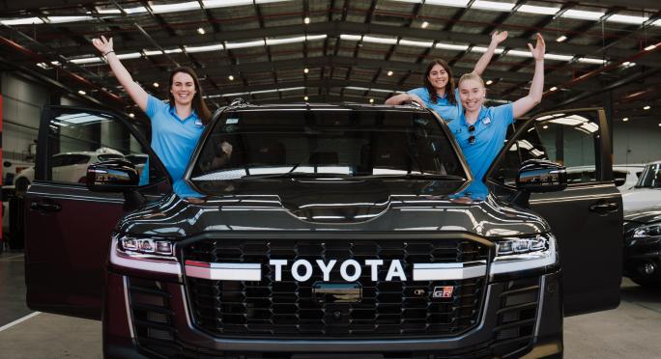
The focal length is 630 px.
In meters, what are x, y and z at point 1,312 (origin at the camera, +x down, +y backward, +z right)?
(1.15, -5.48, -2.85)

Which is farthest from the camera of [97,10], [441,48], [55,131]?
[441,48]

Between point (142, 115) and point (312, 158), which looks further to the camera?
point (142, 115)

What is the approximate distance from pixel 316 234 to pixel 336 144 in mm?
1110

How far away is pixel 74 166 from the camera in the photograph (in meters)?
5.54

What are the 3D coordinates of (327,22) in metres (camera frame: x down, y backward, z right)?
(-4.70, -18.95, -0.10)

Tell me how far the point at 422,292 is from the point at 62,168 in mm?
2985

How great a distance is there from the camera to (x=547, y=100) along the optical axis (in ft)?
89.8

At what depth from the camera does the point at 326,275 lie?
6.57 ft

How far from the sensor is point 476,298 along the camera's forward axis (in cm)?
208

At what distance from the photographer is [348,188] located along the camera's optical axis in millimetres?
2482

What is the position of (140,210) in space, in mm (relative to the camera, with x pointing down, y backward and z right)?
(120, -2408, -723)

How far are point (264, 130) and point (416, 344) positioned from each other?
60.0 inches

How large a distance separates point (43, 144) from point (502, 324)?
8.55 feet

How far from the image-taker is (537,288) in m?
2.18

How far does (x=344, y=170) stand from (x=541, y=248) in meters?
0.99

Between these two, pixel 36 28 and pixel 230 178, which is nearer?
pixel 230 178

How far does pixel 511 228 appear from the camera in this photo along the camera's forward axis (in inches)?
86.1

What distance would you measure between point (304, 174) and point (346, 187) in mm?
348

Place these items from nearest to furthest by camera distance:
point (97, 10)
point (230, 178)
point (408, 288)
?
point (408, 288) → point (230, 178) → point (97, 10)

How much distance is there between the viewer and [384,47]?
71.7 feet

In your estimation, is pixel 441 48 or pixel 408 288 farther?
pixel 441 48

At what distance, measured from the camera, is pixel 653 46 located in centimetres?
1722
